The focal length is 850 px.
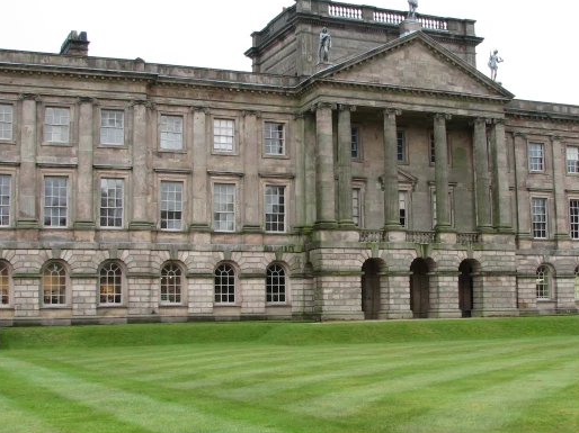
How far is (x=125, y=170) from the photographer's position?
45976 mm

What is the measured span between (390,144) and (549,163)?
1467 cm

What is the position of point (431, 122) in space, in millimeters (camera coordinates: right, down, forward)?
(8780, -5831, 52404)

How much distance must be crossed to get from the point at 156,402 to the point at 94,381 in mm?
4840

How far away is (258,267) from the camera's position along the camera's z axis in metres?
47.9

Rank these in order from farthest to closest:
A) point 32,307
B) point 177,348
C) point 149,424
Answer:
point 32,307 > point 177,348 > point 149,424

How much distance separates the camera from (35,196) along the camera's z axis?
44306 mm

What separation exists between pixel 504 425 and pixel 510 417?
2.25 ft

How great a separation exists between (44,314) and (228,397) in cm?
2874

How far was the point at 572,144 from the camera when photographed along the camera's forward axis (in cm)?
5768

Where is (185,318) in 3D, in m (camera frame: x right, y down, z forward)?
(-5.60, 5.51, 46.07)

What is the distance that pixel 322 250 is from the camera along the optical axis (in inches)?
1821

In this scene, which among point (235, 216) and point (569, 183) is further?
point (569, 183)

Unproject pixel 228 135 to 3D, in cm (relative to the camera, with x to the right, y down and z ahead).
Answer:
(-346, -458, 4853)

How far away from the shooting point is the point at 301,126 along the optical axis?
4959cm

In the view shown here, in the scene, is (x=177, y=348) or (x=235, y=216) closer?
(x=177, y=348)

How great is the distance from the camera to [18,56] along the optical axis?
146 ft

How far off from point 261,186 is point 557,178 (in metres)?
21.1

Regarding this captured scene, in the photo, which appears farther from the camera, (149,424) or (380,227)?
(380,227)

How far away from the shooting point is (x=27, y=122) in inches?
1748

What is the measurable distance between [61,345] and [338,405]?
83.1 ft

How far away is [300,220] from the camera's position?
49.0 metres

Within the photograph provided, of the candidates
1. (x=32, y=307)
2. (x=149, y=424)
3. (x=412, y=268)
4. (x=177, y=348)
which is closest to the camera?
(x=149, y=424)
